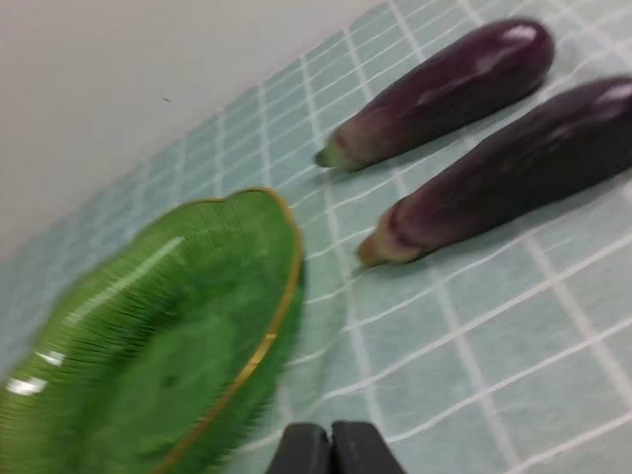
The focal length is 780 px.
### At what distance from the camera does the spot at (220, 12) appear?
76.6cm or so.

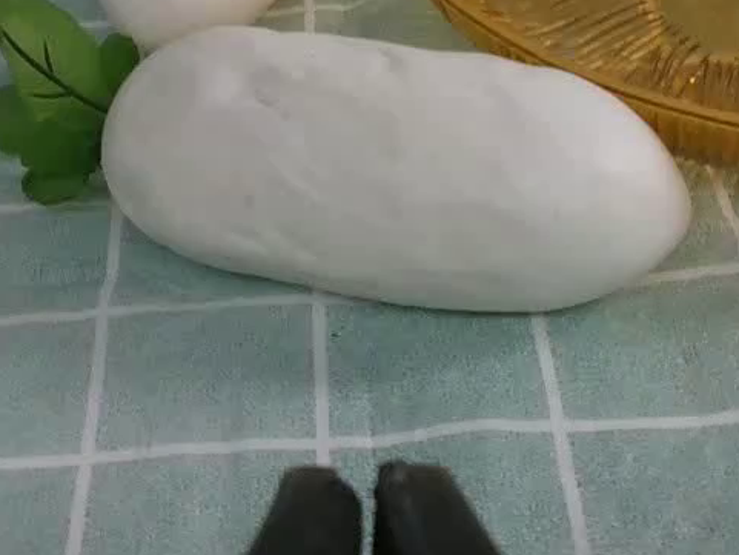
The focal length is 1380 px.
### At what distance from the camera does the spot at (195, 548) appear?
25.9cm or so.

